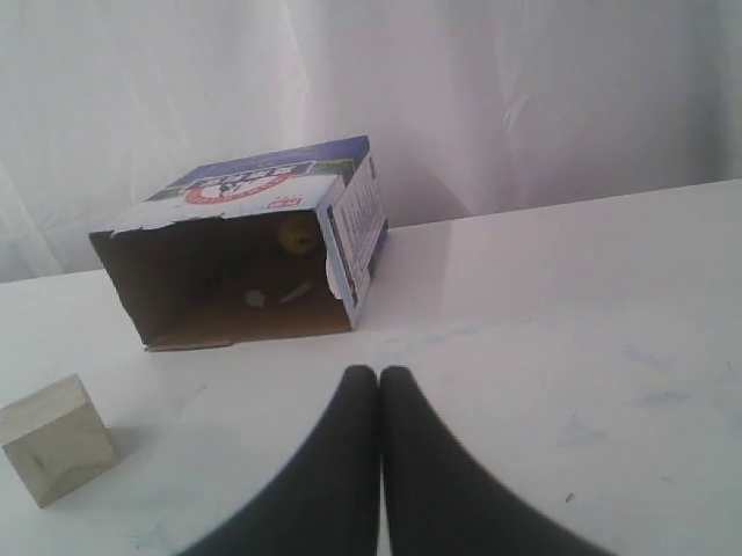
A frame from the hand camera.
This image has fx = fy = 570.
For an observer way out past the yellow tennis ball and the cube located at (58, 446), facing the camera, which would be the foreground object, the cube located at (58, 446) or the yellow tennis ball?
The yellow tennis ball
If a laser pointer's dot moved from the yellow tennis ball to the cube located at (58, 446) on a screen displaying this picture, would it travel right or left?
Left
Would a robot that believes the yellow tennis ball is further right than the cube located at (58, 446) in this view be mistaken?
No
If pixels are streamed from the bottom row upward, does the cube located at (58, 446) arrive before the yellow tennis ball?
Yes
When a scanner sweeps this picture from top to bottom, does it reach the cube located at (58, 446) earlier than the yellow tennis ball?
No
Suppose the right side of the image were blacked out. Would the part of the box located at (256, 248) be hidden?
No
